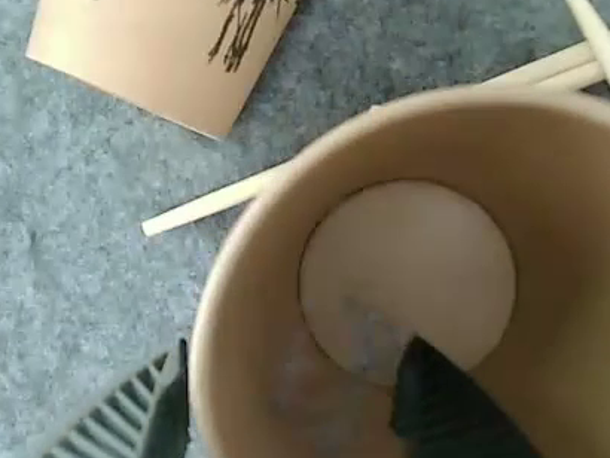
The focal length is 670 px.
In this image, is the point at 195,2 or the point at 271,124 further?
the point at 271,124

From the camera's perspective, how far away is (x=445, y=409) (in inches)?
4.25

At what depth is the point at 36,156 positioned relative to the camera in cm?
19.9

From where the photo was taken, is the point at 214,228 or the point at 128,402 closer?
the point at 128,402

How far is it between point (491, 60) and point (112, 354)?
0.135 m

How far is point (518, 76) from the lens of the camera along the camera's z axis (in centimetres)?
18.9

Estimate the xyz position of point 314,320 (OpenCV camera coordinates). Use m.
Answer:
(0.003, 0.024, 0.175)

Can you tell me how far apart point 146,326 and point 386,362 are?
0.229 ft

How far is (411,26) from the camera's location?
0.635ft

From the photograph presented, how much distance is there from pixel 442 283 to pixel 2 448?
5.38 inches

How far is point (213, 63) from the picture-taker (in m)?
0.151

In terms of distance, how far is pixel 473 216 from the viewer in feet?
0.560

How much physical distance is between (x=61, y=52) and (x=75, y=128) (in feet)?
0.184

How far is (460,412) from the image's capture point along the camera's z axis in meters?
0.107

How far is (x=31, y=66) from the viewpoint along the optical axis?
20.1cm

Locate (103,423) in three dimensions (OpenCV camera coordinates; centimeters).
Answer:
(-3.1, 3.0, 10.2)

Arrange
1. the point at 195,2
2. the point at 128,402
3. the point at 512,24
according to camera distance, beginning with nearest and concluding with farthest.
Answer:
the point at 128,402 < the point at 195,2 < the point at 512,24

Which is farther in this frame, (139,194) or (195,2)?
(139,194)

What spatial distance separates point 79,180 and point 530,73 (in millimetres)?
130

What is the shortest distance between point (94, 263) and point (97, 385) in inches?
1.42

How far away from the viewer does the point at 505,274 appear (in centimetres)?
17.0

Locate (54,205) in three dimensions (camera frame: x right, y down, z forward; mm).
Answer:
(-75, -7, 197)

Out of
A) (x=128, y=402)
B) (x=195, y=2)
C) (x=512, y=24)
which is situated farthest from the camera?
(x=512, y=24)
